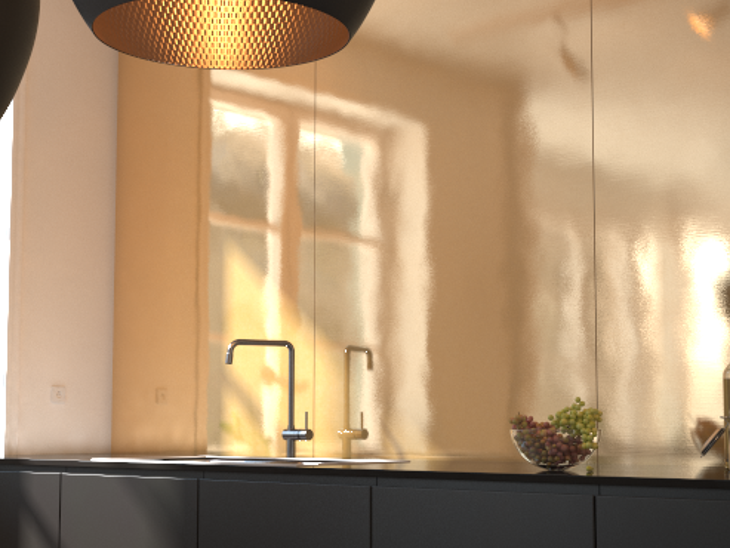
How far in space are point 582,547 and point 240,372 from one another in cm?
199

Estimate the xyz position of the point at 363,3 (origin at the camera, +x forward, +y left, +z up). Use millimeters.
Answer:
(1375, 1, 282)

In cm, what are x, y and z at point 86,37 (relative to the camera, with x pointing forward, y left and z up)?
(503, 106, 90)

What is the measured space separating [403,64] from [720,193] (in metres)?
1.20

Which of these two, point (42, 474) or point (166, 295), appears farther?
point (166, 295)

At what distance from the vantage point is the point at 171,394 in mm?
4760

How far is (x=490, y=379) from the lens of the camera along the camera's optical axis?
12.5ft

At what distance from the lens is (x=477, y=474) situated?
9.69ft

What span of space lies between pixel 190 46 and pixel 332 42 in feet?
0.58

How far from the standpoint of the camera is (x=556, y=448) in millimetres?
3019

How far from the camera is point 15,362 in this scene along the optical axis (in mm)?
4664

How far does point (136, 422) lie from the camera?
4.88 m

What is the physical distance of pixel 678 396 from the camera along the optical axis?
3.41 meters

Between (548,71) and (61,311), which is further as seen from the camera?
(61,311)

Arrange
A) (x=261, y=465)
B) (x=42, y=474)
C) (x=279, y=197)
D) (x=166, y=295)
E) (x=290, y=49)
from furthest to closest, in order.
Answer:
(x=166, y=295), (x=279, y=197), (x=42, y=474), (x=261, y=465), (x=290, y=49)

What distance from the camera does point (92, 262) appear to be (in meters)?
4.96

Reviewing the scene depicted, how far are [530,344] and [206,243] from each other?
57.1 inches

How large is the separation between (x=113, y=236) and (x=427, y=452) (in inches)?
68.3

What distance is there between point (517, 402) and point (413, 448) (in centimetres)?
41

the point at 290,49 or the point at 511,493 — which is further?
the point at 511,493

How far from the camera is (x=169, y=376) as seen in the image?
15.7ft

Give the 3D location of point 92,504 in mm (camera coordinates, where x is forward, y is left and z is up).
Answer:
(3878, 807, -683)

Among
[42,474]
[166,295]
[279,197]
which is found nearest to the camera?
[42,474]
